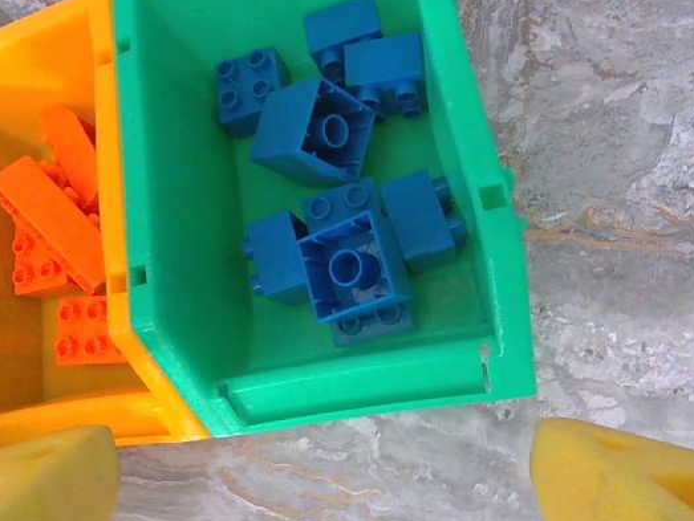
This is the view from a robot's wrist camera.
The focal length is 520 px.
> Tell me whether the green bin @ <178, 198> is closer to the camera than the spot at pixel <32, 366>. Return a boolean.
true
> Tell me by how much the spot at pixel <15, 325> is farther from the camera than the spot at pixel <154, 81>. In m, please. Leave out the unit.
0.058
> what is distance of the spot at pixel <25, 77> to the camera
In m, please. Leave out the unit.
0.222
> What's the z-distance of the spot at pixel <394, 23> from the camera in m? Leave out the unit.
0.221
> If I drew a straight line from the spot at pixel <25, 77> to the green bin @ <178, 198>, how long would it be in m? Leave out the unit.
0.104
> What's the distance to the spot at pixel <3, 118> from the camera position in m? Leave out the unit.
0.241
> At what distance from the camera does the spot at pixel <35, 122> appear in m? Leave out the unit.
0.251
